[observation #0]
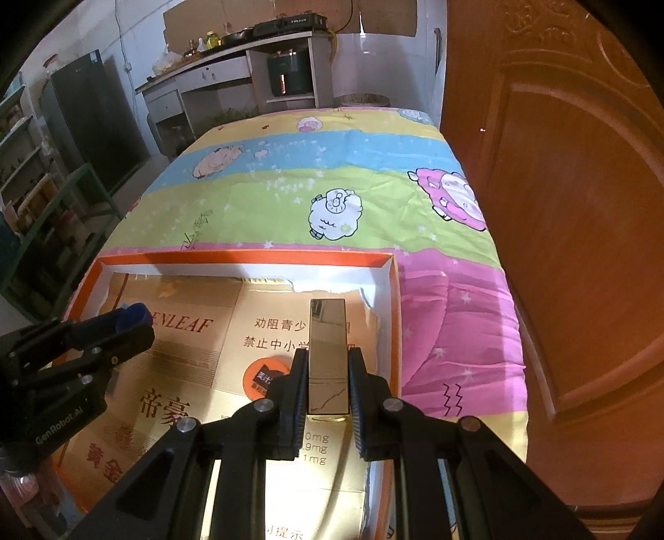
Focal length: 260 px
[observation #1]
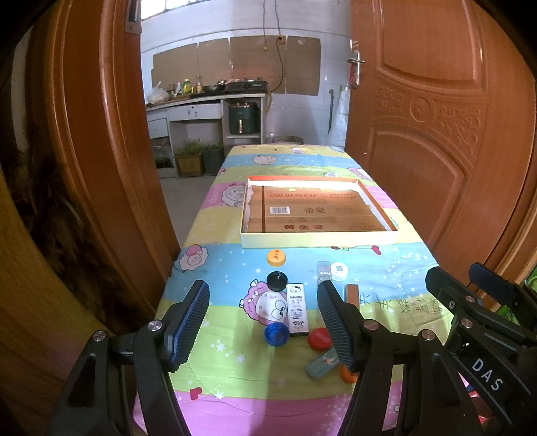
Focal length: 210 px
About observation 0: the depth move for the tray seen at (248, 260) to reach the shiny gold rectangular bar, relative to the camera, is closer
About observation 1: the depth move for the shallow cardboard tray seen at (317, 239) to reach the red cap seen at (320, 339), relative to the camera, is closer
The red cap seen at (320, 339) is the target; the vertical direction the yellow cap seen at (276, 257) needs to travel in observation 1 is down.
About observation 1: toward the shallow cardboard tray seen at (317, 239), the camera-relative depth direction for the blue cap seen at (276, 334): farther
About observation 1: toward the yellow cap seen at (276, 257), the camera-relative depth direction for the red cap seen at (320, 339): farther
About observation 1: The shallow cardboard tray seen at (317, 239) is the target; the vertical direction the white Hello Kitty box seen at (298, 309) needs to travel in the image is up.
